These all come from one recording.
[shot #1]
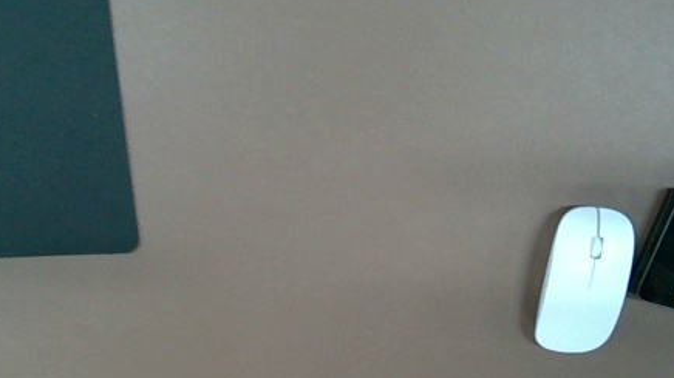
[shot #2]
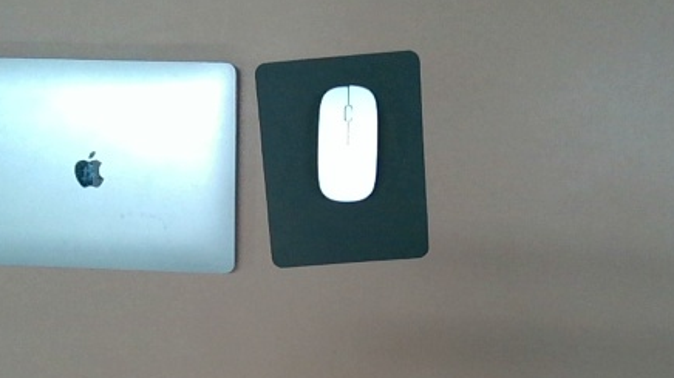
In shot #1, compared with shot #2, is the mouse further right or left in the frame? Right.
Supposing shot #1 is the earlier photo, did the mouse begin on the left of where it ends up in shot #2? No.
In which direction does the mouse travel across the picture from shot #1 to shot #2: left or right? Left.
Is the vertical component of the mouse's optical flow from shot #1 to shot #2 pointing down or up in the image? Up.
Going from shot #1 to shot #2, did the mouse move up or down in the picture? Up.
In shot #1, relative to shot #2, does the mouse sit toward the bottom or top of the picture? Bottom.
